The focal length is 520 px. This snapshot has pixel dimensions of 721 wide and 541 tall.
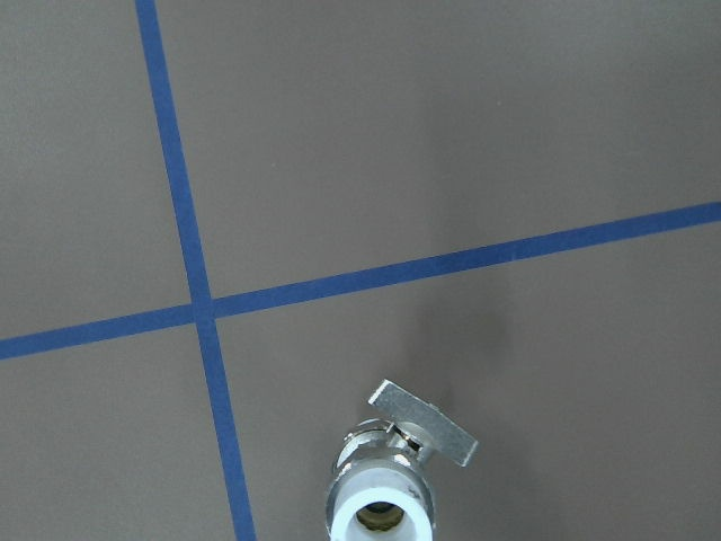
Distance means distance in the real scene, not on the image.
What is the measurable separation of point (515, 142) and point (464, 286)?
78mm

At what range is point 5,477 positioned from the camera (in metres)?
0.269

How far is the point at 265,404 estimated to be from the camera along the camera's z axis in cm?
26.8

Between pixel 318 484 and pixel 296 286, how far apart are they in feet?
0.334

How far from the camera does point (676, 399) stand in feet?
0.874

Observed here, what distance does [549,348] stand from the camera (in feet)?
0.876

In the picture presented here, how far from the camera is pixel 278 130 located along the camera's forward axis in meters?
0.269

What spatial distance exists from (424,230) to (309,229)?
59 millimetres

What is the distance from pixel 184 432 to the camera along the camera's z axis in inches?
10.57

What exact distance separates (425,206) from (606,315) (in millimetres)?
108

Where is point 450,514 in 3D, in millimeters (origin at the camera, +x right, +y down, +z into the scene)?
(46, 124, 267)

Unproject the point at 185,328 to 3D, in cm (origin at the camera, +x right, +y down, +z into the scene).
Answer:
(-9.0, 2.9, 26.9)

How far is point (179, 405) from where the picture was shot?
0.881 feet

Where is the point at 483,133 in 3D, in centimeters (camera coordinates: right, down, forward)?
(6.3, -7.1, 26.8)

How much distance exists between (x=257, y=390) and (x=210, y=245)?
0.258 ft

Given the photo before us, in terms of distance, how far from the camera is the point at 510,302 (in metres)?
0.267

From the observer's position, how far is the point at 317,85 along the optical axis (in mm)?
269

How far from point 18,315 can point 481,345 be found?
0.239m
